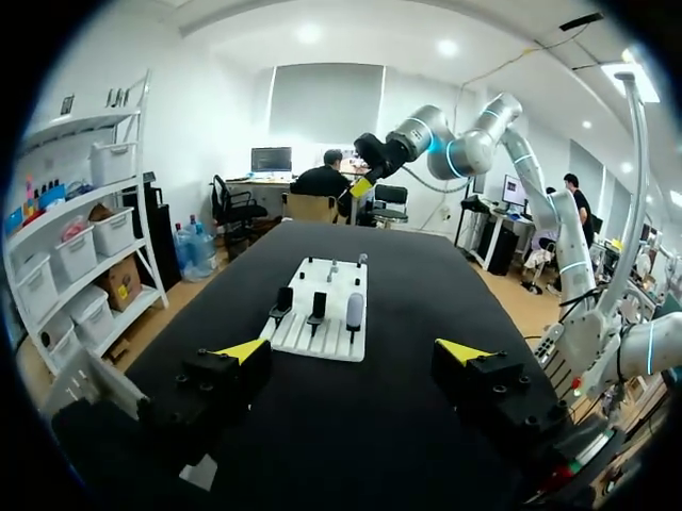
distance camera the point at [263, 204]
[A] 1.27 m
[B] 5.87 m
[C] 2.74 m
C
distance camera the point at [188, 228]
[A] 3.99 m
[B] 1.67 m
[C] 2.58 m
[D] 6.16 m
B
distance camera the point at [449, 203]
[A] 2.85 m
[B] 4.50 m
A
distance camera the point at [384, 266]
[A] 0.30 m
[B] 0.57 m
B
